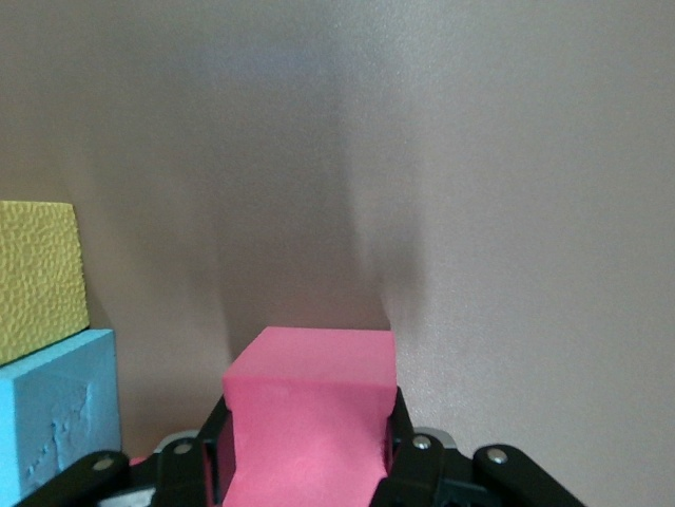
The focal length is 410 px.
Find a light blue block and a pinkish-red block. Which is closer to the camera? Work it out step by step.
Light blue block: pixel (58, 413), depth ≈ 15.8 cm
Pinkish-red block: pixel (311, 401), depth ≈ 13.5 cm
Compare the depths: 13.5 < 15.8
Closer: pinkish-red block
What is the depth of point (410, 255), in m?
0.19
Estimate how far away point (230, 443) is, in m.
0.13
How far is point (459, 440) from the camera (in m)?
0.20
